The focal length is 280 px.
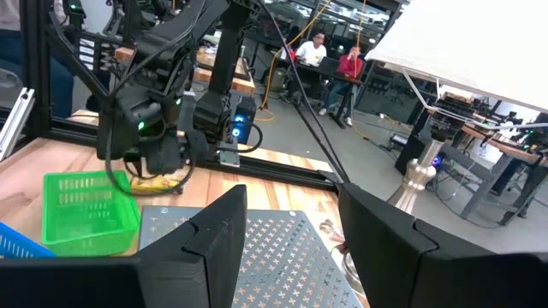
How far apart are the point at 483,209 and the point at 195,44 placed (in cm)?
389.4

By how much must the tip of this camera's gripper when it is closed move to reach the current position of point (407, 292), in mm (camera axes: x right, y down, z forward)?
(22, 15, -43)

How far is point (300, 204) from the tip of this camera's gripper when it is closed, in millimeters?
577

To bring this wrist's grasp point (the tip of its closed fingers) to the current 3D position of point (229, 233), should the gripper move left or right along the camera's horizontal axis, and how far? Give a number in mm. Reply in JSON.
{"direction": "left", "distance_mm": 22}

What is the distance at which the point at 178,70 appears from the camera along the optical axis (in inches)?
15.94

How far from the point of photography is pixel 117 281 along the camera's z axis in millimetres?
34

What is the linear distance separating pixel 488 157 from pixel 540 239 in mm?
1094

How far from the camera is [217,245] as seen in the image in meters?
0.067

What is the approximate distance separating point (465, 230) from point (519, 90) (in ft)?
9.728

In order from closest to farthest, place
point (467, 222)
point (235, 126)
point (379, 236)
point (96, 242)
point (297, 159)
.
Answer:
point (379, 236), point (96, 242), point (297, 159), point (235, 126), point (467, 222)

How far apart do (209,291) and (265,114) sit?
4014 mm

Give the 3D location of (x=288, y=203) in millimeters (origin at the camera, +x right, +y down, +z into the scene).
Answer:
(39, 121, 666)

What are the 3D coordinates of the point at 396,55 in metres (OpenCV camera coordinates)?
(0.145, -0.114, 0.325)

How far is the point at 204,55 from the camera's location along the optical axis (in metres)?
1.704

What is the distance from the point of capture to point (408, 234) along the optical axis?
0.068m

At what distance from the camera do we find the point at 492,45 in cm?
27.7

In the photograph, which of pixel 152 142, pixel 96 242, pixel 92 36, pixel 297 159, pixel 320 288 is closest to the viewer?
pixel 320 288

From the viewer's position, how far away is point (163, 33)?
39.5 cm

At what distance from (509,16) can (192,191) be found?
56.2cm

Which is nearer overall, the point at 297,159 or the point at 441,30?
the point at 441,30

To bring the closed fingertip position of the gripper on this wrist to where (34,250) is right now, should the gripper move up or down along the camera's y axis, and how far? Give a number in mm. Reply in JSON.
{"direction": "down", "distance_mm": 92}

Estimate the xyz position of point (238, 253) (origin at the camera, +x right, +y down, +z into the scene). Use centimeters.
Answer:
(-1.1, 3.3, 9.0)

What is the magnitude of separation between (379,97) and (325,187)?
5.015 m

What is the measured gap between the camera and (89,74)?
559mm

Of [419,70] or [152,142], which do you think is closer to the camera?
[419,70]

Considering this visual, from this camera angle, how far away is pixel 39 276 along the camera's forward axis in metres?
0.034

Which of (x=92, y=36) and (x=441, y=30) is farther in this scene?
(x=92, y=36)
